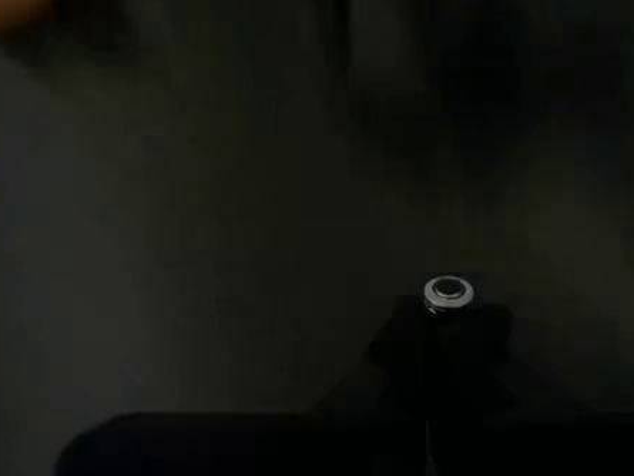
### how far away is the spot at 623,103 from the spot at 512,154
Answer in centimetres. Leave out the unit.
4.7

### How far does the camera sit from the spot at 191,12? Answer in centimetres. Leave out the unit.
26.4

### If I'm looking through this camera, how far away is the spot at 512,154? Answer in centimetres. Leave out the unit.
18.2

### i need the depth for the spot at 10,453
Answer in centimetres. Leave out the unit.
25.0

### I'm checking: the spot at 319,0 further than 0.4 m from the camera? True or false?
false

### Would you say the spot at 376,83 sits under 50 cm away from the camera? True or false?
true

